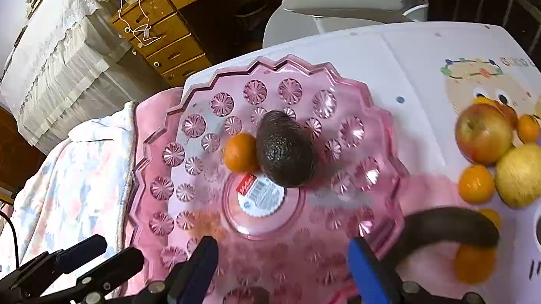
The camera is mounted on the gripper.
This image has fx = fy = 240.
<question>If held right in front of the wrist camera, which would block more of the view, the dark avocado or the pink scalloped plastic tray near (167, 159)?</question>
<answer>the pink scalloped plastic tray</answer>
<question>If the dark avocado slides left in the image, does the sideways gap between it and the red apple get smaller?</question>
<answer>no</answer>
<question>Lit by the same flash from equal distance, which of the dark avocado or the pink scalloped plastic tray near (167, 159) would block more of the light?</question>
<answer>the pink scalloped plastic tray</answer>
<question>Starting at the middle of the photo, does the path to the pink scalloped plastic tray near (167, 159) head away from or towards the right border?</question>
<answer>away from</answer>
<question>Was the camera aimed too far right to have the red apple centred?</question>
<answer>no</answer>
